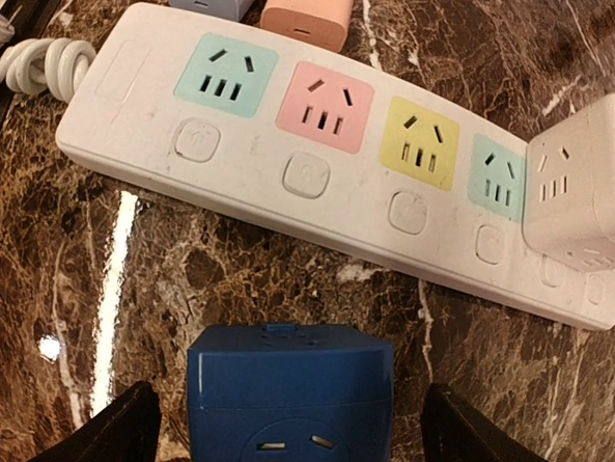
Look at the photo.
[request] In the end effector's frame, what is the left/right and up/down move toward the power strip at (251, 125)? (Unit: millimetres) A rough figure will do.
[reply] The sideways and vertical offset from the gripper's axis to the power strip at (251, 125) is 15mm to the left and 66mm up.
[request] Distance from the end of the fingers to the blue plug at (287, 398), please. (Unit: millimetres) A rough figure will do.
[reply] The gap from the gripper tips to the blue plug at (287, 398) is around 10mm.
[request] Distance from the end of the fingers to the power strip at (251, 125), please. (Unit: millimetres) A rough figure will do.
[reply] The gap from the gripper tips to the power strip at (251, 125) is around 97mm.
